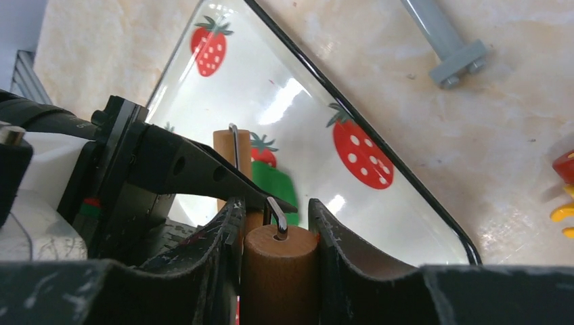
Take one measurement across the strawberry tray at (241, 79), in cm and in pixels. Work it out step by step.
Real size: about 35.1 cm
Edges: (177, 44), (476, 250)
Size in the image = sqrt((476 - 177)^2 + (250 - 44)^2) = 363 px
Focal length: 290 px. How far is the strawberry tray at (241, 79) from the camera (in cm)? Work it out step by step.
Depth = focal length * real size / size in the image = 290 * 35.1 / 363 = 28.0 cm
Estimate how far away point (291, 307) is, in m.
0.098
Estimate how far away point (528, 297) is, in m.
0.032
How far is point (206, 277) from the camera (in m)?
0.067
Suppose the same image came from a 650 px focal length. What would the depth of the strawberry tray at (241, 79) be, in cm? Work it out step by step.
Depth = focal length * real size / size in the image = 650 * 35.1 / 363 = 62.9 cm
